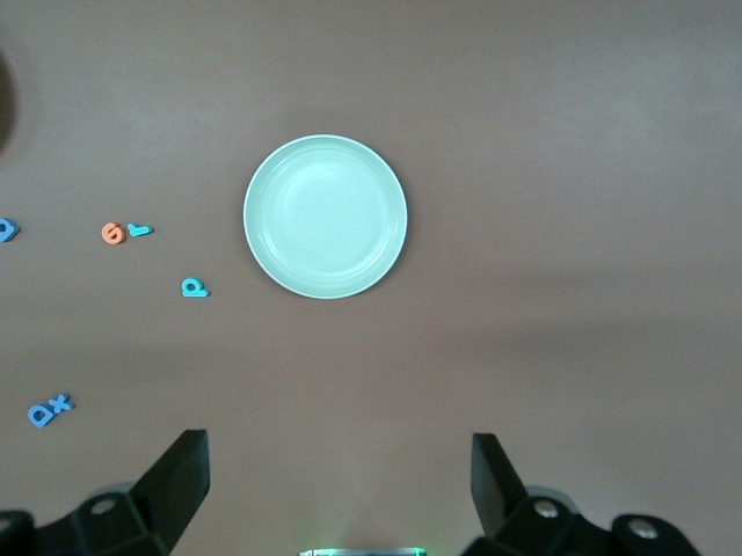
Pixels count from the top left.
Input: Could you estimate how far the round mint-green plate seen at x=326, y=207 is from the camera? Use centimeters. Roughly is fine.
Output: approx. 56 cm
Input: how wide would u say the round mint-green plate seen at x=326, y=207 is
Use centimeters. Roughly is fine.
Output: approx. 20 cm
